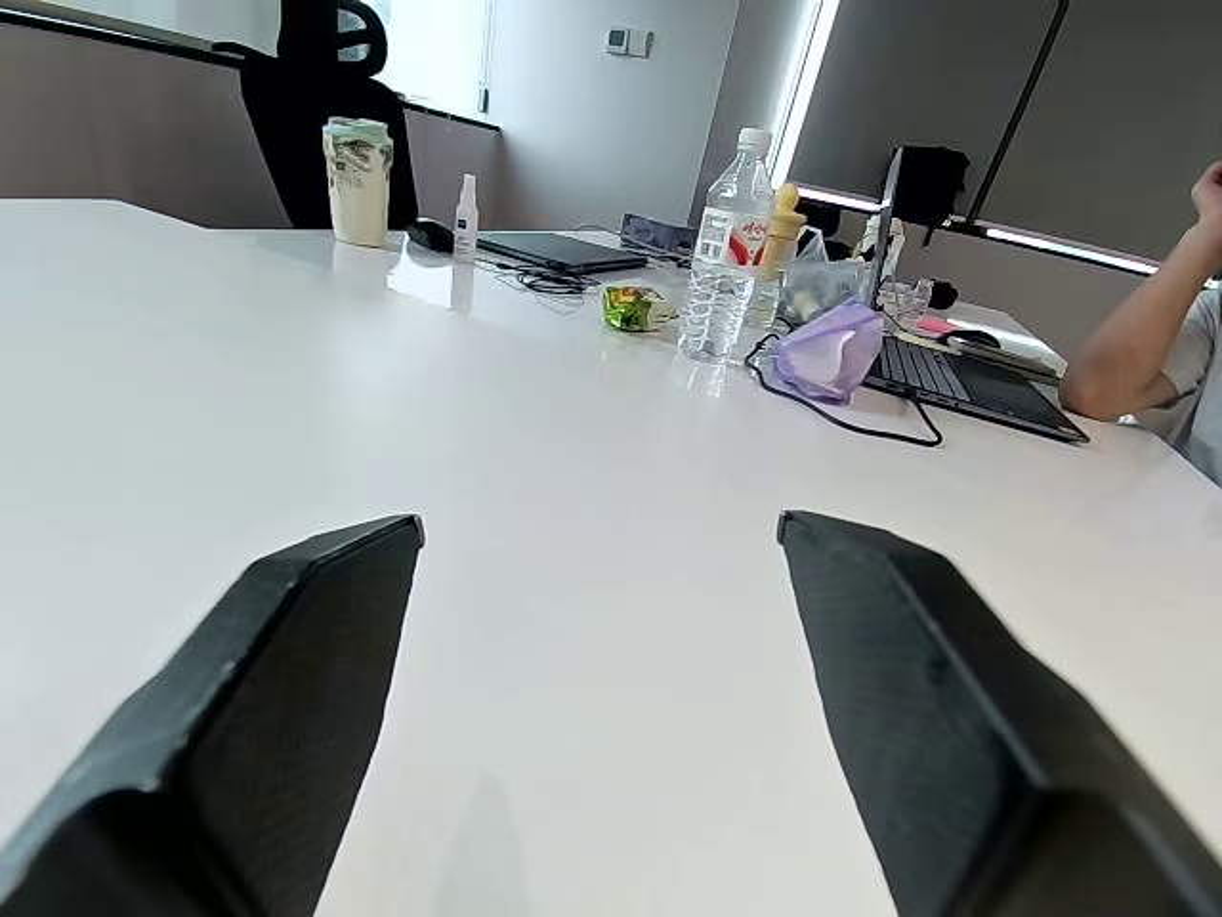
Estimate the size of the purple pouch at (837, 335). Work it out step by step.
True span: about 10.8 cm
Edge pixels: (799, 391), (862, 301)
Span in pixels = sqrt((862 - 799)^2 + (391 - 301)^2) = 110 px
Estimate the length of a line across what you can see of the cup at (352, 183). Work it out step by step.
True span: about 7.5 cm
Edge pixels: (329, 183), (388, 183)
Span in pixels = 388 - 329 = 59 px
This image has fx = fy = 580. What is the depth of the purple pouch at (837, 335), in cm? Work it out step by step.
Depth = focal length * true span / span in pixels = 580 * 10.8 / 110 = 56.9 cm
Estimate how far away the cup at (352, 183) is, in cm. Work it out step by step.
Depth = focal length * true span / span in pixels = 580 * 7.5 / 59 = 73.7 cm
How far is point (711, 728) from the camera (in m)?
0.214
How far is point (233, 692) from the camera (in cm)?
5.6
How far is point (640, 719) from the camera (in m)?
0.212
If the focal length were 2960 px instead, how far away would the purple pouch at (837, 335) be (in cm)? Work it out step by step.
Depth = focal length * true span / span in pixels = 2960 * 10.8 / 110 = 290.6 cm
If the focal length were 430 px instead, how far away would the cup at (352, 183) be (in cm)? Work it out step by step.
Depth = focal length * true span / span in pixels = 430 * 7.5 / 59 = 54.7 cm
